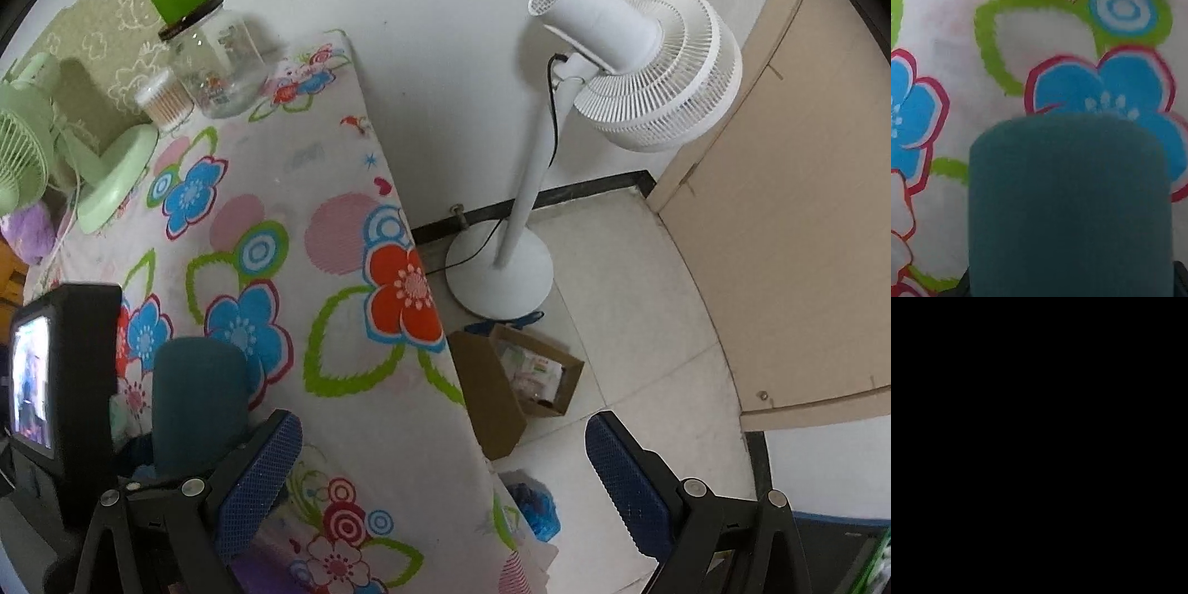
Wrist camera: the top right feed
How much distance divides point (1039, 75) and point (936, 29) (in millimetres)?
67

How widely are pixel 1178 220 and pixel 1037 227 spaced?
73 mm

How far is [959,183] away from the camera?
0.420 feet

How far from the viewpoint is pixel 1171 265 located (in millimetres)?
81

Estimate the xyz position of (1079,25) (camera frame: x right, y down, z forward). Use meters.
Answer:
(0.018, -0.062, 0.135)

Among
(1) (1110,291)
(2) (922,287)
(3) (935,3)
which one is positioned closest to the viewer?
(1) (1110,291)

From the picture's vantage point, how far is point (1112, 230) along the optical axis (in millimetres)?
73

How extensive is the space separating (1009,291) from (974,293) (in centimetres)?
1.7

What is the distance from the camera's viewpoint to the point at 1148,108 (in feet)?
0.404

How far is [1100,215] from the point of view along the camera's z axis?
2.88 inches

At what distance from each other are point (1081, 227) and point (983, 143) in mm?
39

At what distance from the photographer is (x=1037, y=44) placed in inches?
5.34

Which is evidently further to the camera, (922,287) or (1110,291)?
(922,287)

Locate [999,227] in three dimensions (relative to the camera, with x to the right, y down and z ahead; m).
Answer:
(-0.011, 0.021, 0.078)

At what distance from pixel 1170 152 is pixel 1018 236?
80mm

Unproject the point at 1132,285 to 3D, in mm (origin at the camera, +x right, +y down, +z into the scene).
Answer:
(25, 37, 70)

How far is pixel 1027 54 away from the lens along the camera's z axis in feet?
0.444

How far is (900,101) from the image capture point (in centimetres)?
14.1

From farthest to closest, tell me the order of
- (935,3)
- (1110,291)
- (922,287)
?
(935,3) → (922,287) → (1110,291)

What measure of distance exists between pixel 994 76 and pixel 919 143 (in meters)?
0.048

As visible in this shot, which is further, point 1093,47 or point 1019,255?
point 1093,47

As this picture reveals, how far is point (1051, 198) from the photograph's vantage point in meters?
0.074

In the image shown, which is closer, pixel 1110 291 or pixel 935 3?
pixel 1110 291
